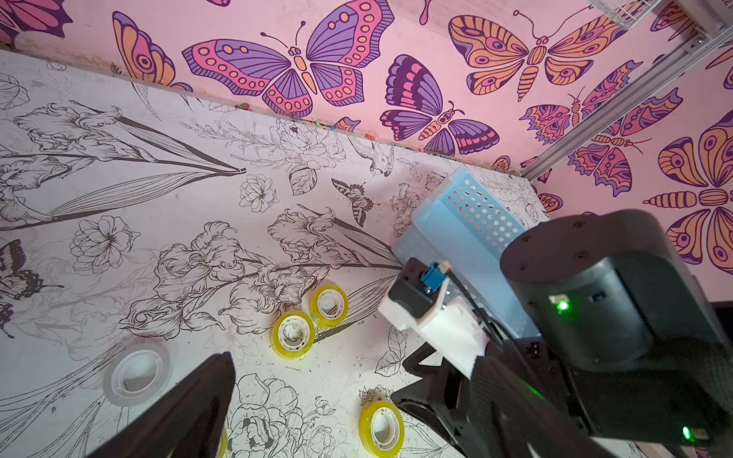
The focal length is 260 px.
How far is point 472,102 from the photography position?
1.812 ft

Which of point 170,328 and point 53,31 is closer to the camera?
point 170,328

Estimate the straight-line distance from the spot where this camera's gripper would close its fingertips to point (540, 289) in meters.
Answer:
0.102

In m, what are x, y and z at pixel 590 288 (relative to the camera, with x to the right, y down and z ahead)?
(0.108, 0.028, 0.117)

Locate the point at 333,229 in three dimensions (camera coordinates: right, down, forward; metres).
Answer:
(-0.033, 0.007, 0.399)

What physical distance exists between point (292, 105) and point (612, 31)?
0.611 metres

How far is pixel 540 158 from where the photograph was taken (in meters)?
0.720

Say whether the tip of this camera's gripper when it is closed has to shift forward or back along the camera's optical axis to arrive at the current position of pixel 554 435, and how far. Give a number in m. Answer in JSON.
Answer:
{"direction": "back", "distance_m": 0.034}

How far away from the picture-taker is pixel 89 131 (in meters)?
0.330

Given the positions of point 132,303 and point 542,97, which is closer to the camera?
point 132,303

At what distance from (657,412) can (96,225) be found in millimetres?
460

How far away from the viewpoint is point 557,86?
551 millimetres

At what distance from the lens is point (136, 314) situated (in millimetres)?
258

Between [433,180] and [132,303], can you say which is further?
[433,180]

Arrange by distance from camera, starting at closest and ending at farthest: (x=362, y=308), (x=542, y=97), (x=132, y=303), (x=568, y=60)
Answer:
(x=132, y=303)
(x=362, y=308)
(x=568, y=60)
(x=542, y=97)

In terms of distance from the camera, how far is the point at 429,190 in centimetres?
54.0

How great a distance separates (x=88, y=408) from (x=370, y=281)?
0.303 metres

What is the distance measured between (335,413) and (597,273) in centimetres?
27.2

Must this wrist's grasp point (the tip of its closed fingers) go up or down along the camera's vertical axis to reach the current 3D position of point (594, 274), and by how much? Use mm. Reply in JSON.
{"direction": "up", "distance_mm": 29}

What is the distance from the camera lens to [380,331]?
0.347m

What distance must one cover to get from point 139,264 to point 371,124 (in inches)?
18.09

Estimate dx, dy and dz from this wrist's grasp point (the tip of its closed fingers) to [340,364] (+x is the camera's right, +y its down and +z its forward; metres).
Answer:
(-0.017, 0.107, 0.212)

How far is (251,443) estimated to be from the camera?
0.797 ft

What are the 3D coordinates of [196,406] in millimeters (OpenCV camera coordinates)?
(-47, 52, 78)

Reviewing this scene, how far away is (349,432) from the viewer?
27.6 centimetres

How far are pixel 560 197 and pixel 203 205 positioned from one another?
0.832 meters

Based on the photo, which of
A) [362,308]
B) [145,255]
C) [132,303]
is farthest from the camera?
[362,308]
